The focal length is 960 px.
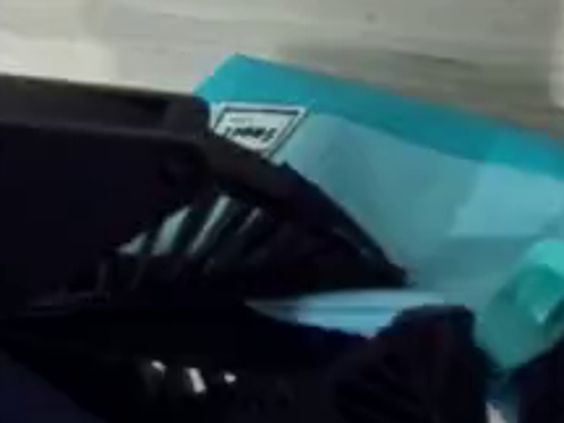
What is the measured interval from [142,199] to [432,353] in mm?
68

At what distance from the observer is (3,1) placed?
41.6 centimetres

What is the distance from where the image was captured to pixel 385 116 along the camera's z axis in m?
0.277

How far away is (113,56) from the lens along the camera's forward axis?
38.7cm

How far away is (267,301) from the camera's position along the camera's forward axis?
22.9cm

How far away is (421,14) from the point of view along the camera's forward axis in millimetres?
301

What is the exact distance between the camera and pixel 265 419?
0.169 meters

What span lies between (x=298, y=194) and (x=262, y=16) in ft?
0.428

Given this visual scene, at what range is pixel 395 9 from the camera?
30.7 cm

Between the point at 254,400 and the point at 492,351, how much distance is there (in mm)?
51

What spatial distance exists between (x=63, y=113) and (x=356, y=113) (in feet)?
0.322

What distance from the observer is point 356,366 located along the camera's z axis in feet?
0.574

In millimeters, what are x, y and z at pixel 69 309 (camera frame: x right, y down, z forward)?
(-43, 21, 216)

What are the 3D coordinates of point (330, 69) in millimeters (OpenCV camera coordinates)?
(17, -48, 328)

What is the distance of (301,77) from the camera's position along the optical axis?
30.6 centimetres

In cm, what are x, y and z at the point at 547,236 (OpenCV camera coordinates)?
(6.1, 0.6, 21.5)

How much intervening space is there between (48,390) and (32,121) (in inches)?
2.24

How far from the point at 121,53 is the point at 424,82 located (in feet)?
0.427
